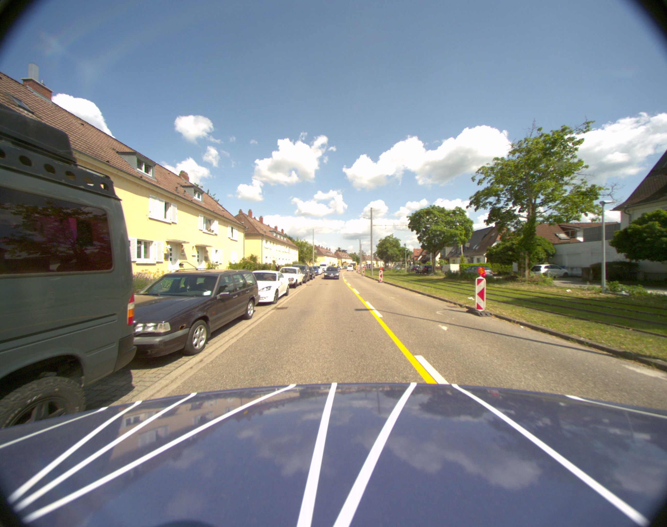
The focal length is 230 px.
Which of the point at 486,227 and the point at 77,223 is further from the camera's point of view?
the point at 486,227

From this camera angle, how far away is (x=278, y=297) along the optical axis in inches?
399

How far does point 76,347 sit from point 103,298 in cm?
45

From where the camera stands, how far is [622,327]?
7498mm

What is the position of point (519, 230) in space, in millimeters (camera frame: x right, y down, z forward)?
(16839, -3217, 21352)

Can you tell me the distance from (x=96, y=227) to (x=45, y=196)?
1.36 feet

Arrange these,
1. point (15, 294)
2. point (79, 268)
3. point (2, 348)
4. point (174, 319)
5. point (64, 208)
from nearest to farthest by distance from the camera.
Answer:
point (2, 348)
point (15, 294)
point (64, 208)
point (79, 268)
point (174, 319)

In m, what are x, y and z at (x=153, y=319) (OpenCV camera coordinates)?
(-2.90, 0.86, 3.74)

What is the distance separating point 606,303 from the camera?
11505 mm

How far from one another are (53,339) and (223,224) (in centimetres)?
2465

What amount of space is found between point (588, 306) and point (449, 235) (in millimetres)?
21090

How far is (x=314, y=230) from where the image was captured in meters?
59.4

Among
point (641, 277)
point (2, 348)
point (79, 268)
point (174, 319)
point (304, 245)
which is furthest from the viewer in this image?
point (304, 245)

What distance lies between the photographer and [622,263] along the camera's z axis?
21.2 meters

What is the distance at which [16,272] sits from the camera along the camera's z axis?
1723mm

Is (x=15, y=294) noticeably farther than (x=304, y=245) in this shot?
No

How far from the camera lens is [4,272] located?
1.66 m

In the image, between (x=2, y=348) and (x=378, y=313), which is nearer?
(x=2, y=348)

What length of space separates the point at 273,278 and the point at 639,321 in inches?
553

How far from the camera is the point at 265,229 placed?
1718 inches

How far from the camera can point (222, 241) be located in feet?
78.8

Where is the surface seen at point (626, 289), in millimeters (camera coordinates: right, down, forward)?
(22566, 1811, 18110)

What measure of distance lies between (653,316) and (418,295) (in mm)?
9185
